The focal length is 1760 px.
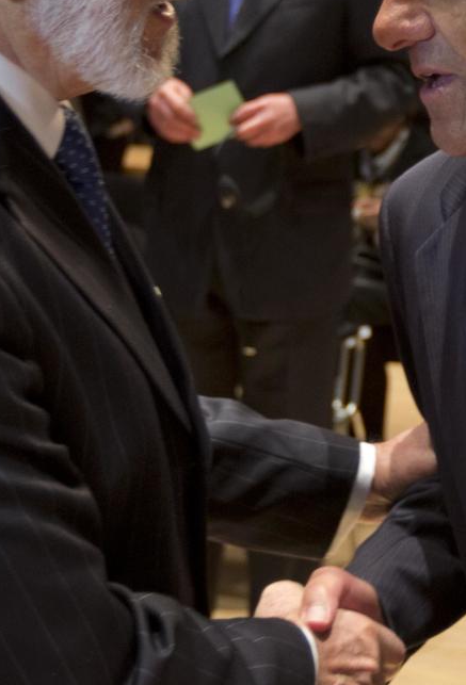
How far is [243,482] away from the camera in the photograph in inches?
79.9

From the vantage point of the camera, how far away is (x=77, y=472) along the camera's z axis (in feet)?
4.77

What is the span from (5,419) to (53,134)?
0.34 meters

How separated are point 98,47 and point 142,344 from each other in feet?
0.86

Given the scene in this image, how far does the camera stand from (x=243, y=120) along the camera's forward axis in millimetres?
4239

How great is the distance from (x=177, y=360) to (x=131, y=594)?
286mm

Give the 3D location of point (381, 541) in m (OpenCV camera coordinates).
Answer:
(0.17, 0.23, 2.00)

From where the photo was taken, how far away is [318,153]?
4355mm

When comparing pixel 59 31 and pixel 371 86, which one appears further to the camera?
pixel 371 86

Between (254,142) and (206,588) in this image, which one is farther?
(254,142)

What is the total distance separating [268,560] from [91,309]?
3.02 metres

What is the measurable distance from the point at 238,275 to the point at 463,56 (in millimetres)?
2721

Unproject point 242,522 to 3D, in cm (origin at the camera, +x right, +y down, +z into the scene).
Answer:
(1, 21, 205)

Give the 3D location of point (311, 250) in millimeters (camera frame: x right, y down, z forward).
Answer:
(200, -232, 4463)

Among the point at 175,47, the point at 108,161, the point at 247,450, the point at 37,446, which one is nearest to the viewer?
the point at 37,446

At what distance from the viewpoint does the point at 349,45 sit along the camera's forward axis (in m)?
4.50

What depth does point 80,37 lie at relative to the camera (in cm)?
152

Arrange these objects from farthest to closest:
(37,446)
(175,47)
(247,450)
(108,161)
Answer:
(108,161), (247,450), (175,47), (37,446)

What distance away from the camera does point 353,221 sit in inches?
189

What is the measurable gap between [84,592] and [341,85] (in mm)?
3110

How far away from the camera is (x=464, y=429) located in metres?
1.74

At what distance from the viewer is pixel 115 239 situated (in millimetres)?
1716

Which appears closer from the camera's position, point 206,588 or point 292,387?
point 206,588
